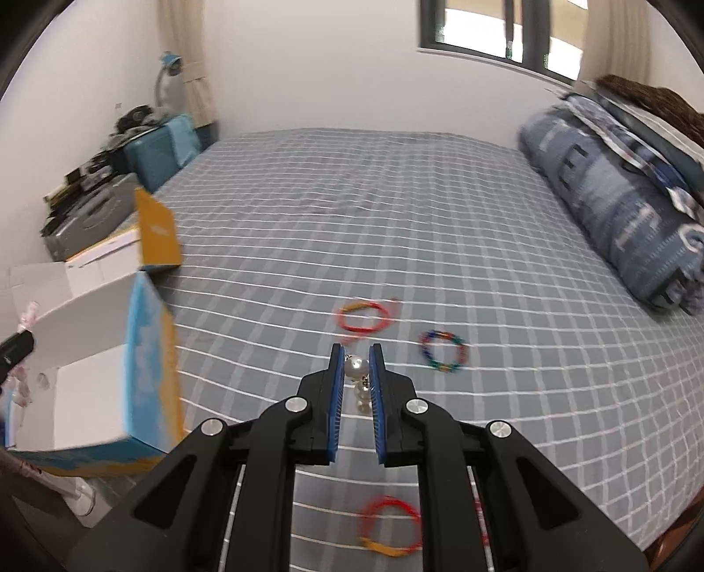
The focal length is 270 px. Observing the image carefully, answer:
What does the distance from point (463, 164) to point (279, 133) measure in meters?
0.772

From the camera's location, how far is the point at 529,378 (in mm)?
293

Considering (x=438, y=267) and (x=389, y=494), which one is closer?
(x=389, y=494)

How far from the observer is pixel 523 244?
0.531 m

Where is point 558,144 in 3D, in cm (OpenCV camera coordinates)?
(65.0, -46.8, 61.7)

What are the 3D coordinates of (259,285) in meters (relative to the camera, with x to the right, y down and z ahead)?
(-0.166, -0.003, 0.430)

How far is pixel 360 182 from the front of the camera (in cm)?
74.3

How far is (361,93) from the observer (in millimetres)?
904

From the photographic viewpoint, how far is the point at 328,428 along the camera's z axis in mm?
68

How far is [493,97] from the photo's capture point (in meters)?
0.796

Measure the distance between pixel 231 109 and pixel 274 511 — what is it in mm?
1437

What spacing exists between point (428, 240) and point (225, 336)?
0.414 meters

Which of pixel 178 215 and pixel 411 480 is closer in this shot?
pixel 411 480

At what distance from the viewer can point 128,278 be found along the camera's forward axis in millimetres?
270

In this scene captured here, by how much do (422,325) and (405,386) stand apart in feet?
0.950

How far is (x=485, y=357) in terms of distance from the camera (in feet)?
1.062

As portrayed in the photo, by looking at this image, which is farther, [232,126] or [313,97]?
[232,126]

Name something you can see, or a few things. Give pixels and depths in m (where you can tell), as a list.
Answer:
- red-orange band (364,316)
- pearl earring (357,369): 0.115 m
- rolled blue duvet (616,219)
- box (88,387)
